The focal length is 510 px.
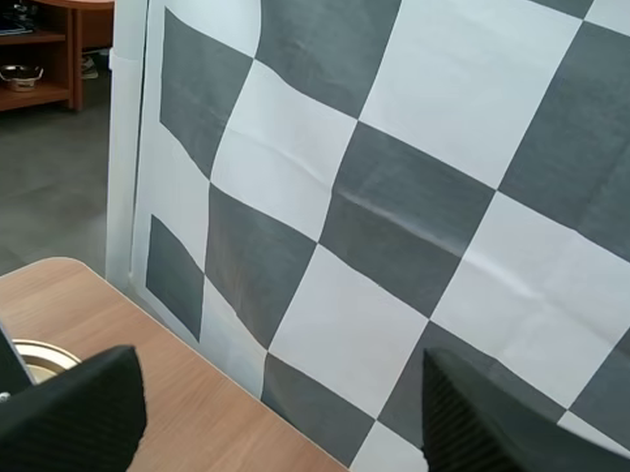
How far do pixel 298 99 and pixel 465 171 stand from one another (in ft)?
0.636

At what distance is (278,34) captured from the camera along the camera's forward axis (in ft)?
1.734

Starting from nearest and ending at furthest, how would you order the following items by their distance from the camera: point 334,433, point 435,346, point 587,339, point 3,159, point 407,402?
point 587,339
point 435,346
point 407,402
point 334,433
point 3,159

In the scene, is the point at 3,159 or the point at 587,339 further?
the point at 3,159

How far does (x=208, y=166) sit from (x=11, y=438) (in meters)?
0.585

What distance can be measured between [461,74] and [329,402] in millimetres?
410

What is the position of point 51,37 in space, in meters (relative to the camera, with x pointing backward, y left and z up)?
(-2.264, 1.163, 0.881)

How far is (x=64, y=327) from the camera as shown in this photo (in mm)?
692

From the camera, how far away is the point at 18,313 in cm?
69.2

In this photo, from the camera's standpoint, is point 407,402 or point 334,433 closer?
point 407,402

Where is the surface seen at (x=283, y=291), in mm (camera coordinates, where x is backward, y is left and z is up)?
(-624, 38, -68)

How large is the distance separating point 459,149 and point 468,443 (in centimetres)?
40.9

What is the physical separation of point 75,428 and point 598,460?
84 millimetres

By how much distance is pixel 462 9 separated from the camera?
0.423 metres

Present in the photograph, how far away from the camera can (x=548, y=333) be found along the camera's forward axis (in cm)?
46.1

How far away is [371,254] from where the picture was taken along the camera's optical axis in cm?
54.8

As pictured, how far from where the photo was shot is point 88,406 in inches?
3.70

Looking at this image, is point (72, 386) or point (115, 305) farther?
point (115, 305)

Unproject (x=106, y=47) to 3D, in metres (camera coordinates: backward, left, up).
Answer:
(-2.639, 1.076, 0.976)

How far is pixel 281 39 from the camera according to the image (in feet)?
1.734

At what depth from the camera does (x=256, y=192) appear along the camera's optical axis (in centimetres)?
60.6

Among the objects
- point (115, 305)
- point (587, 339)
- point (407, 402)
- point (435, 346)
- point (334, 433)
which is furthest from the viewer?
point (115, 305)

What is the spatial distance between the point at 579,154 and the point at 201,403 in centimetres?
51.9
